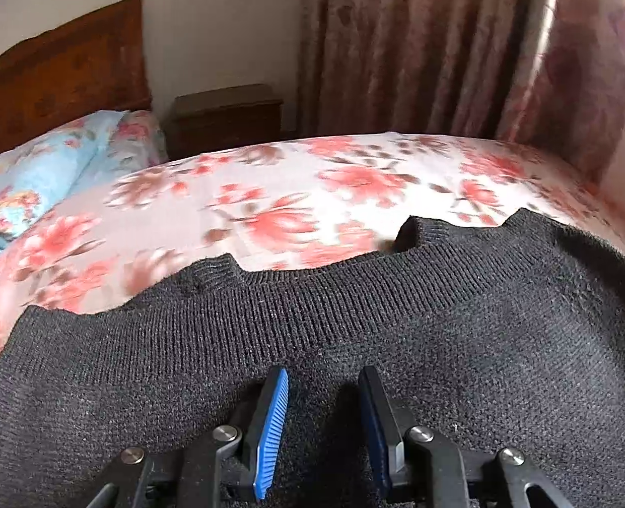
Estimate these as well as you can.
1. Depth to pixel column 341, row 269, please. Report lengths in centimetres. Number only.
16.7
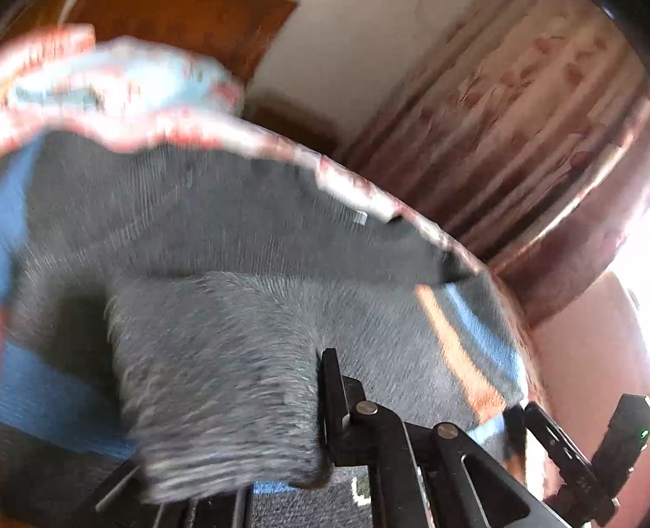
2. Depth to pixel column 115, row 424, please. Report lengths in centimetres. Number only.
5.9
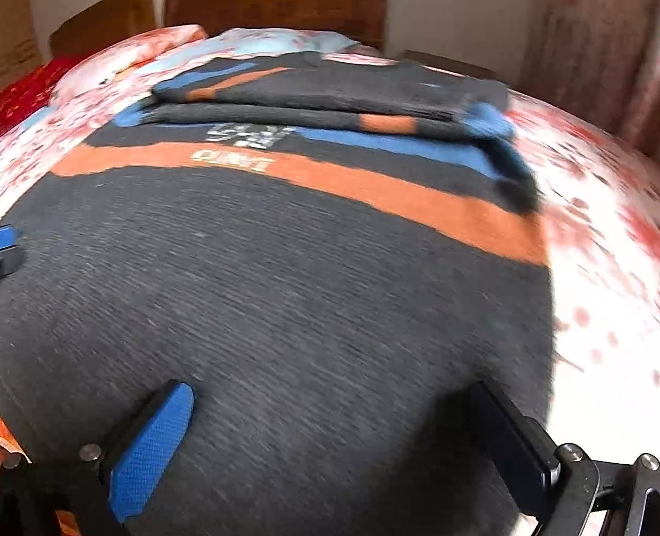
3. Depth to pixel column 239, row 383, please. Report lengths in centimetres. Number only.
11.3
